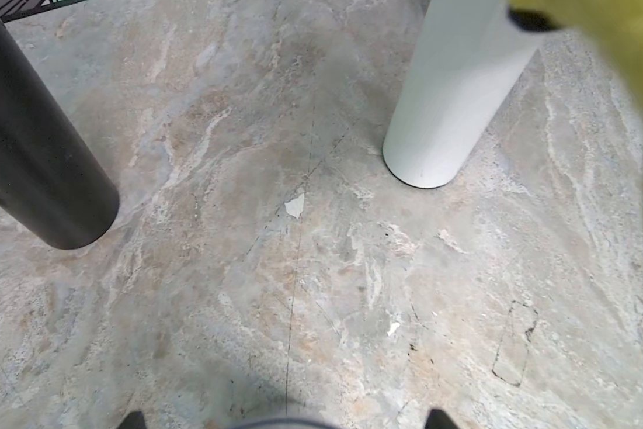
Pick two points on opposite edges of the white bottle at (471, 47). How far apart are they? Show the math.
Actual size ≈ 6.0 cm
Endpoints: (421, 31), (525, 65)
Apparent size = √((525 - 421)² + (65 - 31)²) = 109 px
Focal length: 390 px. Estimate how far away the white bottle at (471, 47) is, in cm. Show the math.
Distance from the camera = focal length × actual size / apparent size = 390 × 6.0 / 109 = 21.5 cm
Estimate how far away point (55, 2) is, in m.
0.456
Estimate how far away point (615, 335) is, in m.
0.273
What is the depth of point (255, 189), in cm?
32.6
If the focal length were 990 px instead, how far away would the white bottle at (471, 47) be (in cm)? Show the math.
Distance from the camera = focal length × actual size / apparent size = 990 × 6.0 / 109 = 54.5 cm
